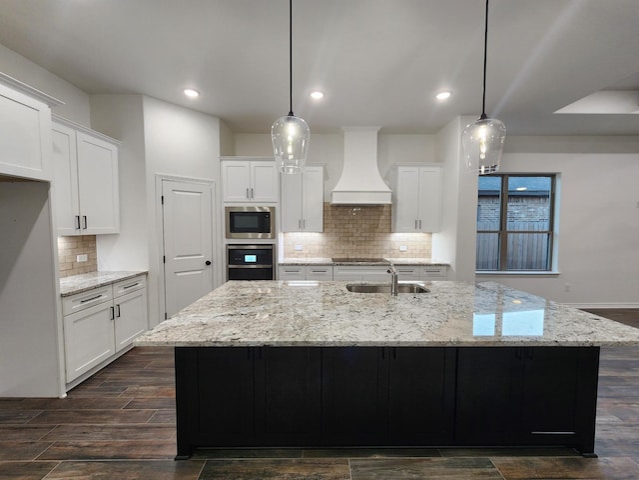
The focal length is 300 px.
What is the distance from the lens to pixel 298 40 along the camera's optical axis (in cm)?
246

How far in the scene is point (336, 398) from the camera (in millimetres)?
1827

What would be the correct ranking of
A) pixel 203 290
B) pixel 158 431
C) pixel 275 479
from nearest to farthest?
pixel 275 479 < pixel 158 431 < pixel 203 290

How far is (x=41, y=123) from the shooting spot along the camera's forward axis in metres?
2.35

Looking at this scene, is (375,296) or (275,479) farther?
(375,296)

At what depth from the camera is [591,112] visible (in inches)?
155

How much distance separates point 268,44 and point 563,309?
120 inches

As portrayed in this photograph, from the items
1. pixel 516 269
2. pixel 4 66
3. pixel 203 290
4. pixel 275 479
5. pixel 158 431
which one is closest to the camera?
pixel 275 479

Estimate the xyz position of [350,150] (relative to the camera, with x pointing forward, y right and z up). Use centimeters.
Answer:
(461, 49, 139)

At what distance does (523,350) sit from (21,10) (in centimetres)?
416

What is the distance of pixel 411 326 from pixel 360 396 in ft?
1.85

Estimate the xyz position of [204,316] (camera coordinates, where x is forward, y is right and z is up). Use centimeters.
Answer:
(185, -72, -48)

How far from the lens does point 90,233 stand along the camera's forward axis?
10.3 feet

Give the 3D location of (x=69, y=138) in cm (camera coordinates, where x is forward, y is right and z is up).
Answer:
(285, -241, 98)

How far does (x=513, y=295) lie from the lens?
2404 millimetres

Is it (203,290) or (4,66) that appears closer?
(4,66)

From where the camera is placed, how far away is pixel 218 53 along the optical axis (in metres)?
2.67

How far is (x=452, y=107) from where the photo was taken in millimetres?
3775

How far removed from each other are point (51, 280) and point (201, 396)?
67.6 inches

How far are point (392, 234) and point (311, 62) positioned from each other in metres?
3.00

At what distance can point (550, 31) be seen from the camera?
2275 millimetres

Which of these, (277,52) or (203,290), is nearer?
(277,52)

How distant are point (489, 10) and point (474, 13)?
0.31ft
